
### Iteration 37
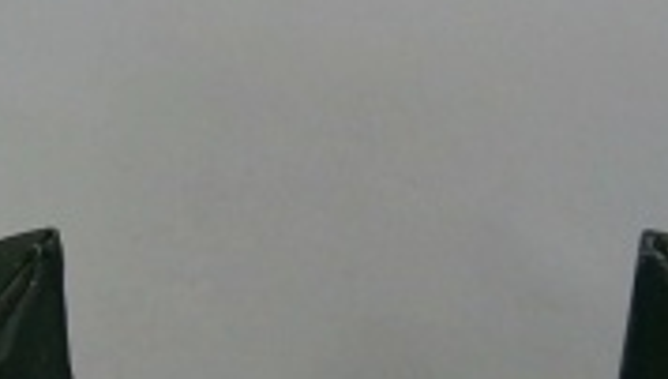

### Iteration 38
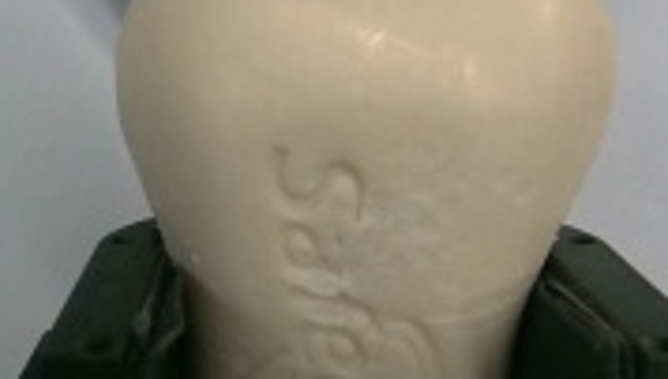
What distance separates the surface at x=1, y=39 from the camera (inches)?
8.1 inches
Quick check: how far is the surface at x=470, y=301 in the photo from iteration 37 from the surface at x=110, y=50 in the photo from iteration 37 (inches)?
4.2 inches
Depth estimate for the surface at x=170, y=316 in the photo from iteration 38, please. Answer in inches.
3.2 inches
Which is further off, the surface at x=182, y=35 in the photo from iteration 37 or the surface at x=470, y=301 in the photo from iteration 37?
the surface at x=182, y=35 in the photo from iteration 37
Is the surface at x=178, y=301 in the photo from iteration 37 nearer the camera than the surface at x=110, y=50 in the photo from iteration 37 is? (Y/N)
Y
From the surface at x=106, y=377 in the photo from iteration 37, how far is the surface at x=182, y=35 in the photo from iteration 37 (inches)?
3.6 inches
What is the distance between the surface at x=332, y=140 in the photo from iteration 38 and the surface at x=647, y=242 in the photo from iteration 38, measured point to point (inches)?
6.7 inches
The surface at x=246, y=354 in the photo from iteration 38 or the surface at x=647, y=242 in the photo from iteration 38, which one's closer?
the surface at x=246, y=354 in the photo from iteration 38
